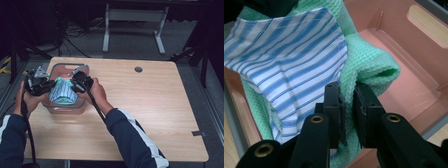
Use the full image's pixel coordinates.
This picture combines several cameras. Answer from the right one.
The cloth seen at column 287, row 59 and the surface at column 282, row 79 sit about 1.5cm from each other.
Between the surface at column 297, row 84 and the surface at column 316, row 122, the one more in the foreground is the surface at column 316, row 122.
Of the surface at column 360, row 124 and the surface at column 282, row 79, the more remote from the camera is the surface at column 282, row 79.
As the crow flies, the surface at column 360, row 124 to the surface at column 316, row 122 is 2.6cm.
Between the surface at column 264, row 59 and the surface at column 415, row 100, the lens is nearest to the surface at column 264, row 59.
